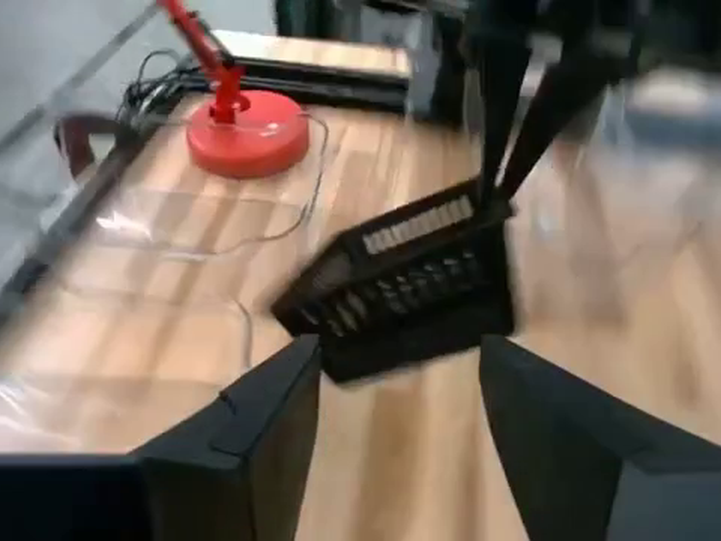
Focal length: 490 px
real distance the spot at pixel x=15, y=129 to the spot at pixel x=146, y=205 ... 232.6 cm.
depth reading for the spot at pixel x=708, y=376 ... 41.1 cm.
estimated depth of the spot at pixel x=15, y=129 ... 229.1 cm.
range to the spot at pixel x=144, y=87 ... 64.7 cm.
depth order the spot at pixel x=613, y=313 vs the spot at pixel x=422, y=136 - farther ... The spot at pixel x=422, y=136.
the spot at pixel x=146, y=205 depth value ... 53.0 cm.
